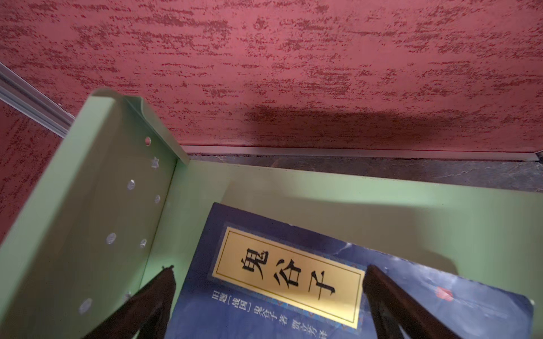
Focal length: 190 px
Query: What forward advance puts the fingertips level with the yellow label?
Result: 15mm.
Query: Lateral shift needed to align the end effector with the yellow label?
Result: Right 7mm.
